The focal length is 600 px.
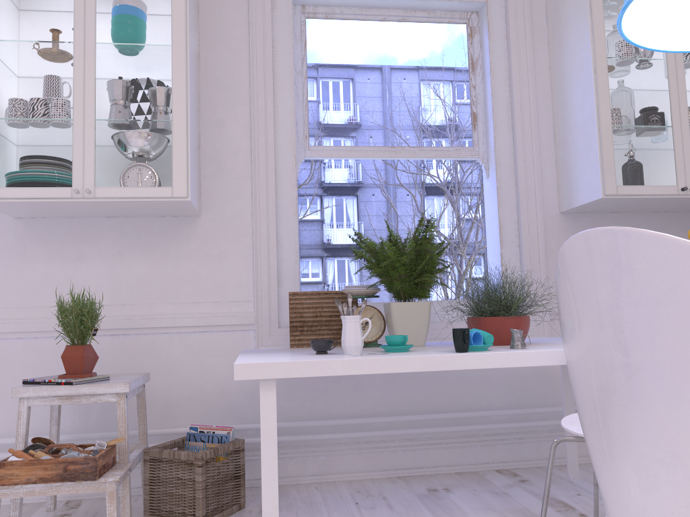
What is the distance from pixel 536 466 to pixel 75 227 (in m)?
2.42

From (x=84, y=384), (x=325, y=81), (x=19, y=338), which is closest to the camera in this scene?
(x=84, y=384)

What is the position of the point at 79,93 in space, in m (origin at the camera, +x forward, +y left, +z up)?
(2.40, 1.06, 0.66)

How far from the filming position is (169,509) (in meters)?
2.22

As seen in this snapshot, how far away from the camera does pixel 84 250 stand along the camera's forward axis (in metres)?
2.73

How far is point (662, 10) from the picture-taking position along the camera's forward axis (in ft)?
5.03

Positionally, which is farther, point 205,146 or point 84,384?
point 205,146

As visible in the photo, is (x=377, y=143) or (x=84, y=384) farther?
(x=377, y=143)

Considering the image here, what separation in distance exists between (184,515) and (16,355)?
1.11 meters

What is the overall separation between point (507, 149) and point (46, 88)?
7.06ft

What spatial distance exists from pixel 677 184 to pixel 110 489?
264 cm

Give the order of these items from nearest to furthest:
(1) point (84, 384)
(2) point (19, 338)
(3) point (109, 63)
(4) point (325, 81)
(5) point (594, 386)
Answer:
1. (5) point (594, 386)
2. (1) point (84, 384)
3. (3) point (109, 63)
4. (2) point (19, 338)
5. (4) point (325, 81)

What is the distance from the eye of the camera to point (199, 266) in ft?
9.14

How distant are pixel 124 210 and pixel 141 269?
301 mm

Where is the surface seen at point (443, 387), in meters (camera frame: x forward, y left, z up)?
(2.89, -0.48, -0.62)

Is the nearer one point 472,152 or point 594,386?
point 594,386

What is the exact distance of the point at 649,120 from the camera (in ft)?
8.98

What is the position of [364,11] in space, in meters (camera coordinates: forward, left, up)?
(3.16, -0.11, 1.30)

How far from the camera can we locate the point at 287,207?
9.53 feet

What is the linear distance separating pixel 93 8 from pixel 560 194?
7.60 ft

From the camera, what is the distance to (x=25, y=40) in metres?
2.39

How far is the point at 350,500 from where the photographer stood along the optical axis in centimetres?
243

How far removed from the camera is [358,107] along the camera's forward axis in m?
3.12
